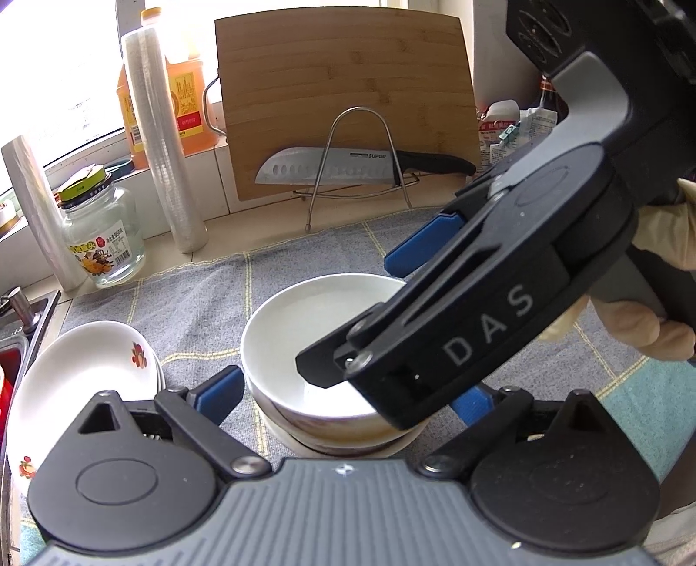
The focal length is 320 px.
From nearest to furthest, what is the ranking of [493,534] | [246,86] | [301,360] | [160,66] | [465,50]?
[493,534] < [301,360] < [160,66] < [246,86] < [465,50]

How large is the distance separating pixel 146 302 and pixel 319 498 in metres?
0.35

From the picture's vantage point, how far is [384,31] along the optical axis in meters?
0.33

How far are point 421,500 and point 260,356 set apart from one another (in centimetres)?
12.2

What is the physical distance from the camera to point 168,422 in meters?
0.08

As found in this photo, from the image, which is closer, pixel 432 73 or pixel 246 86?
pixel 246 86

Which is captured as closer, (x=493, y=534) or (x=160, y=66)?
(x=493, y=534)

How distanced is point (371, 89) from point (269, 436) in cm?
39.9

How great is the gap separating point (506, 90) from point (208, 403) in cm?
63.5

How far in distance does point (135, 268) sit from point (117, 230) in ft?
0.21

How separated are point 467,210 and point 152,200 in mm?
437

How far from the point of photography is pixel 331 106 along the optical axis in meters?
0.35

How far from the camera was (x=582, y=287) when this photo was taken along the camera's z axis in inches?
1.93

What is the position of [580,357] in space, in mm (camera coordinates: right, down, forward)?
(213, 58, 233)

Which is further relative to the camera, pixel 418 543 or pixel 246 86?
pixel 246 86

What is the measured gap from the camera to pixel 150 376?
8.08 inches

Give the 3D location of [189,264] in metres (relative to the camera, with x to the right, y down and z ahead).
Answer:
(-0.187, -0.035, 0.361)

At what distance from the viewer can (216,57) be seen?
0.957 feet

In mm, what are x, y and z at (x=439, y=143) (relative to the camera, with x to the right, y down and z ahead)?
(132, -206, 404)

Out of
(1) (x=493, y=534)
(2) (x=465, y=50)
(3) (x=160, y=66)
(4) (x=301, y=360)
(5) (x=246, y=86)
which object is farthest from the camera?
(2) (x=465, y=50)

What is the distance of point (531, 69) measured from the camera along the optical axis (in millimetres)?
428

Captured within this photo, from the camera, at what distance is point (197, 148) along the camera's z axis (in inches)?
15.54

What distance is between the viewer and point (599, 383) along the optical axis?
210 mm
